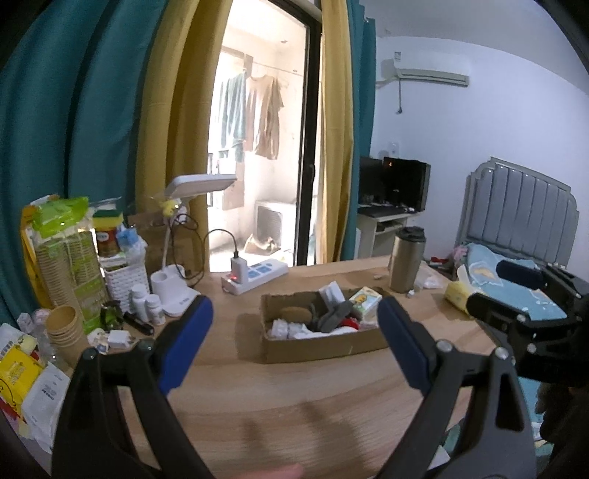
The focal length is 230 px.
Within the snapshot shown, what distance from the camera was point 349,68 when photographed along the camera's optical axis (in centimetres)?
97.8

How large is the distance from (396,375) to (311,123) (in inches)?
52.95

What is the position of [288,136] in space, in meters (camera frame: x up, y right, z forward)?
(0.828, -0.035, 1.704)

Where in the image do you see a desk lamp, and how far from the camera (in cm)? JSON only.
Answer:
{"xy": [177, 287], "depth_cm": 45.7}

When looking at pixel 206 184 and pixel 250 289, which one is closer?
pixel 206 184

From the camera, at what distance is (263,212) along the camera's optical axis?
264.6 cm

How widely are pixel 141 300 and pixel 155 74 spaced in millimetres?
606

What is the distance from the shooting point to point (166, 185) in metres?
0.604

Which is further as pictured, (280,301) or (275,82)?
(275,82)

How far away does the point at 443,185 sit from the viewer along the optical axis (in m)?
1.811

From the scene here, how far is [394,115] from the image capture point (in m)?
1.918

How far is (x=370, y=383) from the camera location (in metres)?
0.292

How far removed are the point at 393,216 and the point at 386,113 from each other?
126.3 cm

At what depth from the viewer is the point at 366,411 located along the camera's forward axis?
9.58 inches

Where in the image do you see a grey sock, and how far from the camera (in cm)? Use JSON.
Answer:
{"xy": [331, 317], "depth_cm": 37.5}

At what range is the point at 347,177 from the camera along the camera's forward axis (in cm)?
120.1

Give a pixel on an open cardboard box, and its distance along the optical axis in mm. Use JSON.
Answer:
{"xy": [320, 348], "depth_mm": 325}

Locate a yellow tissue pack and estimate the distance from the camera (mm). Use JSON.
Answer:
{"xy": [457, 291], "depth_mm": 456}

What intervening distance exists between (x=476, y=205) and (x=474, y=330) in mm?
1881

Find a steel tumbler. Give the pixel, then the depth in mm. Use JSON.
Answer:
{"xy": [407, 258], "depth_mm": 512}

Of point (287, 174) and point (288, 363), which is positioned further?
point (287, 174)

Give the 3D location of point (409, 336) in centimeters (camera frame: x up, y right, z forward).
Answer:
(-4.1, 4.9, 7.9)

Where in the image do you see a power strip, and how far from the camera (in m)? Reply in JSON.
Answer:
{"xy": [254, 275], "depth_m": 0.578}
